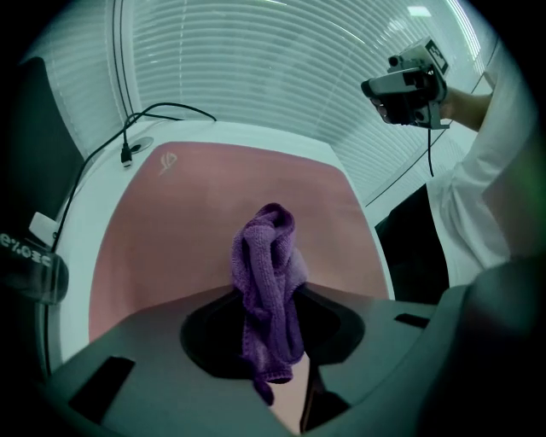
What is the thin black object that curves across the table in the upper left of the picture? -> It is a black cable with a connector at its end.
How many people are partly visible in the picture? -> One
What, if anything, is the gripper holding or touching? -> A purple cloth
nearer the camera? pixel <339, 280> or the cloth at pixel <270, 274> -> the cloth at pixel <270, 274>
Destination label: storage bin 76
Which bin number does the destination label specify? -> Bin 76
